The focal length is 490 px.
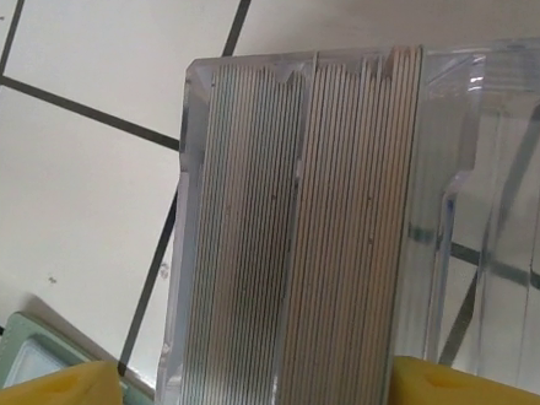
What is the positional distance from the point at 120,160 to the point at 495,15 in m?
0.13

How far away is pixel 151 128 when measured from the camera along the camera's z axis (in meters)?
0.18

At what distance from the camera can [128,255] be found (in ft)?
0.59

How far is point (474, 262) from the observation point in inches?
5.69

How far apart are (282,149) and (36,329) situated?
0.15 meters

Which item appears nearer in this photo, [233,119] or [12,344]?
[233,119]

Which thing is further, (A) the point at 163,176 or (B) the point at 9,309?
(B) the point at 9,309

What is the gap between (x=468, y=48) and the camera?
145 millimetres

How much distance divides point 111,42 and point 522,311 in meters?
0.17

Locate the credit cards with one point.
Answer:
[298,262]

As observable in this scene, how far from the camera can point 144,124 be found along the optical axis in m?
0.18

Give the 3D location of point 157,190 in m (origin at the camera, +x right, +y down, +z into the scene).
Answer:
(-0.041, -0.004, 0.175)

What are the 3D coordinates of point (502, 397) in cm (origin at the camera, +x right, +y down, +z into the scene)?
(3.5, 2.9, 7.5)

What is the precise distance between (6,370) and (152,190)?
0.10 m

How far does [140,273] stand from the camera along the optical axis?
0.18m

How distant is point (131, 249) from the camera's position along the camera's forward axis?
0.586 ft

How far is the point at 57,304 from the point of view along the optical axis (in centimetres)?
18.9
